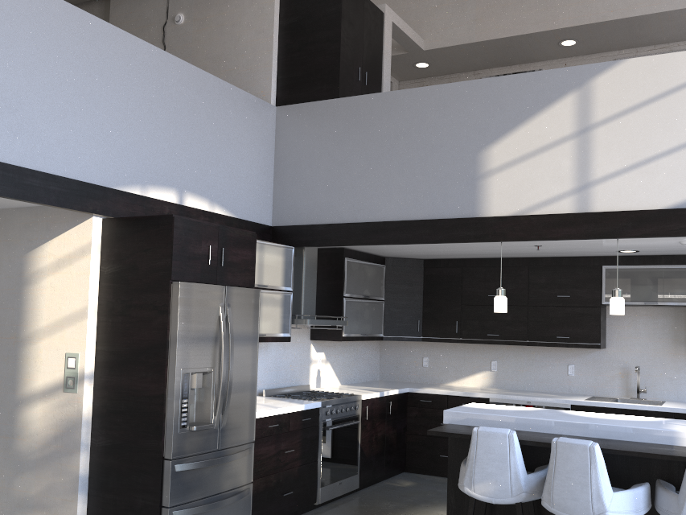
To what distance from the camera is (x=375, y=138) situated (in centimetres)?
604

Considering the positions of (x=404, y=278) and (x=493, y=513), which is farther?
(x=404, y=278)

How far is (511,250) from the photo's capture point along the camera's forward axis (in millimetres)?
6777

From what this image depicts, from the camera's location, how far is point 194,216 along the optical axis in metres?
5.53

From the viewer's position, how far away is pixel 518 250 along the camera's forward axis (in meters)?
6.76

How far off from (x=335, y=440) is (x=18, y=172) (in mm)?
3339

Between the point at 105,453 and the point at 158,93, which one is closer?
the point at 105,453

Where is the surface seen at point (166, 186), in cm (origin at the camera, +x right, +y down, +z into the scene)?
(-130, -52, 531)

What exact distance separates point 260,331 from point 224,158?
1445 millimetres

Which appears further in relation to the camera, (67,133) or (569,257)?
(569,257)

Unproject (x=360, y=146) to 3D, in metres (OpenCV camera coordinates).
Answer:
(0.15, -0.94, 6.11)

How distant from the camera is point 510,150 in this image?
5464mm

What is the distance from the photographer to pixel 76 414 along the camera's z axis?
4.63 m

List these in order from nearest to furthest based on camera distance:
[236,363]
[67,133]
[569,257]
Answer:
1. [67,133]
2. [236,363]
3. [569,257]

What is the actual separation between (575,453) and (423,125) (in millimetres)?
3011

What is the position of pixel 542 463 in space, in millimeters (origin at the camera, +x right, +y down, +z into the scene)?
(1295, 1334, 4553)

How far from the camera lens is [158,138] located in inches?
207

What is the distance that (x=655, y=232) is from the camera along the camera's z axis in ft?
16.0

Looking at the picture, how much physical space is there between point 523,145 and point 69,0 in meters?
5.32

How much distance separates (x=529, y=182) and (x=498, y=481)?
2.30m

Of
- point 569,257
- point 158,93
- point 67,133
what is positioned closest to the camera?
point 67,133

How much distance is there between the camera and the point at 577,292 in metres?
7.04

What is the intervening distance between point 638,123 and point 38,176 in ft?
13.1
